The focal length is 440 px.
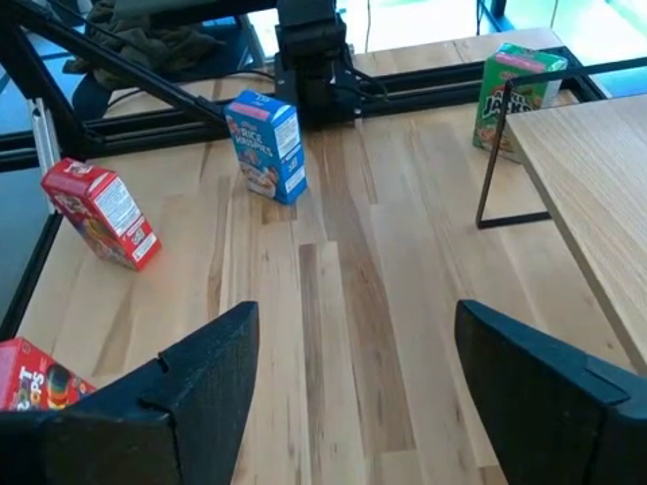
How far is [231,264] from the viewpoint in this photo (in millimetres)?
499

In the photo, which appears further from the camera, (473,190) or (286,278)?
(473,190)

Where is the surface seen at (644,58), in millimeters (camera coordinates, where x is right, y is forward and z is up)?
(267, 361, 153)

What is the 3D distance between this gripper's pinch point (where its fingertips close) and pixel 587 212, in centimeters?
26.4

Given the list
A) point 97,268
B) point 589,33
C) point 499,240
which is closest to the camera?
point 499,240

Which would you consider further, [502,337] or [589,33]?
[589,33]

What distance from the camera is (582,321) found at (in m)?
0.41

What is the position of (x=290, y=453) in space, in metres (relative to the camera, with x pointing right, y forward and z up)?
(-0.028, 0.365, -0.177)

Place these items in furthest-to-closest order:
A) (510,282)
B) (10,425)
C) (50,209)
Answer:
(50,209) > (510,282) > (10,425)

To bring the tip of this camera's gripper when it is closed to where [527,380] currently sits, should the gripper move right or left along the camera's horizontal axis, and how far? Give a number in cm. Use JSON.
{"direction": "right", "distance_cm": 2.5}

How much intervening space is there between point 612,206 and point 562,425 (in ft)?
0.97

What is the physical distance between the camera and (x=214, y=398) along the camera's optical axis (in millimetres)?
74

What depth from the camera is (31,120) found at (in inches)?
22.87

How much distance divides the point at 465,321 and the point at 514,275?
15.16 inches

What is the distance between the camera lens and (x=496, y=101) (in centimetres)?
51.4

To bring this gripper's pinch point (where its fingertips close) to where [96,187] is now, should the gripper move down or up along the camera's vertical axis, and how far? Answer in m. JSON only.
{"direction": "up", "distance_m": 0.072}

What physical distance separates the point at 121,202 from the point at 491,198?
0.41m

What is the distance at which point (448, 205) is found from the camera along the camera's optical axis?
0.52m

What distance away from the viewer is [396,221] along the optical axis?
511 millimetres

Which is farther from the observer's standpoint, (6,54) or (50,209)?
(50,209)

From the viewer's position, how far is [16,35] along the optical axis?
514 mm

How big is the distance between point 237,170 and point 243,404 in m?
0.54

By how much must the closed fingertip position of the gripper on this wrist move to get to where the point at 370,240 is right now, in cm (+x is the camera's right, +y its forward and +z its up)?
(4.3, 38.9, 2.1)

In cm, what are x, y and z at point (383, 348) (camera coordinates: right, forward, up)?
(5.7, 41.5, -10.0)

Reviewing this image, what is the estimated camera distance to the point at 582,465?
62 millimetres

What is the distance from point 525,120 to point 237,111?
0.29 meters

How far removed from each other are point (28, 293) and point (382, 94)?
0.54 metres
